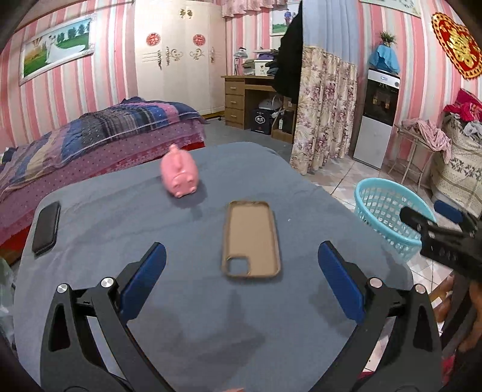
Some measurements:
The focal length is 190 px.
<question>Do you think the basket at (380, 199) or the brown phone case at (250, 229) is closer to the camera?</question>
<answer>brown phone case</answer>
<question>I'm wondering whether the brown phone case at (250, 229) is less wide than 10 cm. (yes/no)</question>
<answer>Yes</answer>
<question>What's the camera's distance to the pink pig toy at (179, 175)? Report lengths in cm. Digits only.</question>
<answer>32.5</answer>
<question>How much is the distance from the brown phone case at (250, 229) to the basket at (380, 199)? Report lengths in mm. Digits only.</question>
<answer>421</answer>
